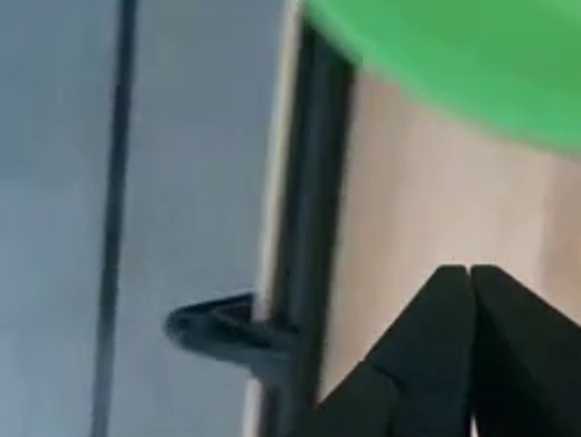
- Need depth of the spot at pixel 106,5 from the camera. Reply in plain English.
- The camera sees the spot at pixel 106,5 at a depth of 1.8 m.
- Ranking the spot at pixel 290,198 and the spot at pixel 510,339 by distance from the camera, which comes out farther? Reply in plain English.
- Of the pair the spot at pixel 290,198 and the spot at pixel 510,339, the one farther out is the spot at pixel 290,198.
- Along the viewing direction, how far away is the spot at pixel 228,155? Reply in plain English.
- From the look of it, the spot at pixel 228,155 is 1.6 m from the camera.
- distance from camera to the spot at pixel 256,95? Reply in plain English.
- Relative to the camera, the spot at pixel 256,95 sits at a depth of 1.5 m.
- Checking: how far is the spot at pixel 106,251 from my camera right now? Reply in plain English.
- In this image, the depth of the spot at pixel 106,251 is roughly 1.9 m.
- Is the spot at pixel 533,221 nearer than 0.42 m to the camera or not? (Y/N)
- Y
- The spot at pixel 256,95 to the spot at pixel 106,5, how far? Reply in plain English.
- The distance of the spot at pixel 256,95 from the spot at pixel 106,5 is about 0.5 m.
